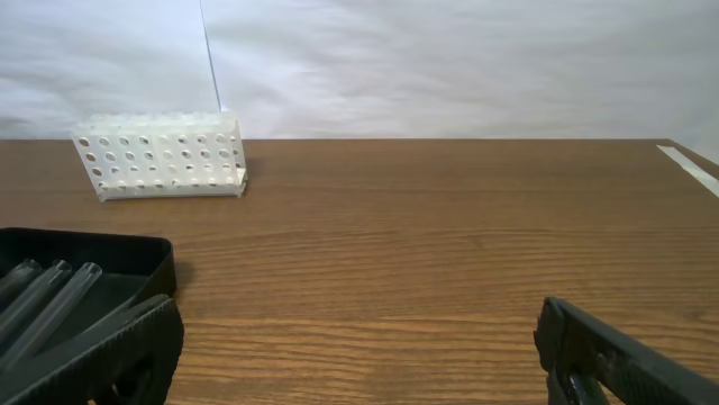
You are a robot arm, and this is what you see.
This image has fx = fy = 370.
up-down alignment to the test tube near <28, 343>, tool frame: 5.9 inches down.
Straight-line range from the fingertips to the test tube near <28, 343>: 12.4 inches.
